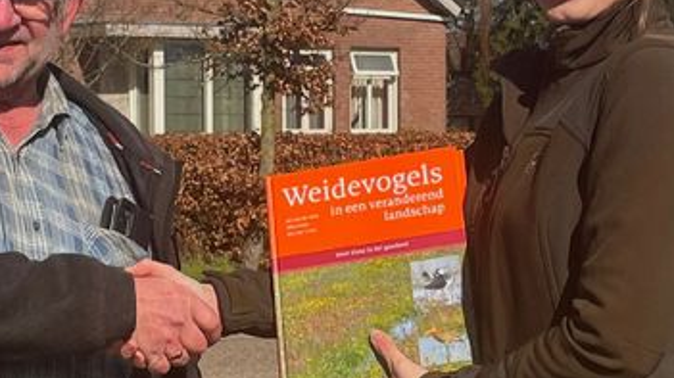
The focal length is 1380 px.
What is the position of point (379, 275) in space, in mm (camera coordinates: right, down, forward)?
(80, 163, 2627)

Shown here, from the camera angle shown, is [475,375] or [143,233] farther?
[143,233]

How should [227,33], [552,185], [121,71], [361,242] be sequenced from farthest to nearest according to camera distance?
[121,71] > [227,33] > [361,242] > [552,185]

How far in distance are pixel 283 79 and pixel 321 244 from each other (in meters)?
12.8

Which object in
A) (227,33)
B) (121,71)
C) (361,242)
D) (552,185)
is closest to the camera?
(552,185)

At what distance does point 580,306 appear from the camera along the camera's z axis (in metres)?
2.13

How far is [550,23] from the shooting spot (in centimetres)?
242

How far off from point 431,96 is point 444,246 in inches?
986

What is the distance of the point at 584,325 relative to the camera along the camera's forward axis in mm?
2123

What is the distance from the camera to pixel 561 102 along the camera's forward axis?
7.42 ft

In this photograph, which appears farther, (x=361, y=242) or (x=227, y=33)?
(x=227, y=33)

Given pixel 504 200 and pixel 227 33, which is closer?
pixel 504 200

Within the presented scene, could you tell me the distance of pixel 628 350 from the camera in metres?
2.11

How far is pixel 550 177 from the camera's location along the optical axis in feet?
7.23

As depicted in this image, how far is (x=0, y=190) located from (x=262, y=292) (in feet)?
2.00

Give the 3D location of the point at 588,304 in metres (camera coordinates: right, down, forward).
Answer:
(0.38, 0.17, 2.12)

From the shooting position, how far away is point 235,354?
1109 cm

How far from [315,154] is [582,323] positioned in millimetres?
15227

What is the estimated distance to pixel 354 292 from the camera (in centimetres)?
264

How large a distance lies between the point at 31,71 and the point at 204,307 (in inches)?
22.8

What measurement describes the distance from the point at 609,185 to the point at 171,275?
3.06 ft

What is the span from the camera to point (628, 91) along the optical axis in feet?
7.01

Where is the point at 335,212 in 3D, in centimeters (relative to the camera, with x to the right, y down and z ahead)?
(0, 4, 265)
